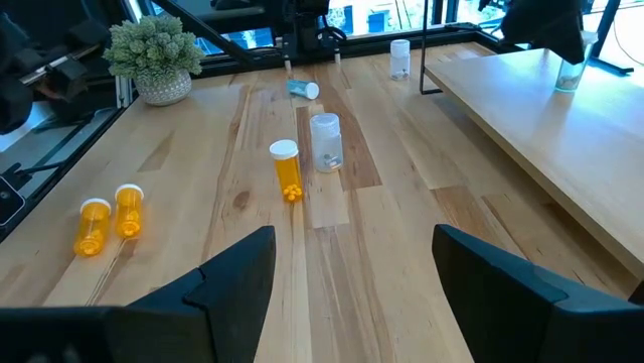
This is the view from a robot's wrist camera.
If the camera pans left, does the orange bottle at pixel (x=93, y=233) leave the frame earlier or later than whatever is at the centre right now? Later
With col = 1 - int(2 * x / width), which index would the orange bottle at pixel (x=93, y=233) get, column 1 or column 0? Column 1
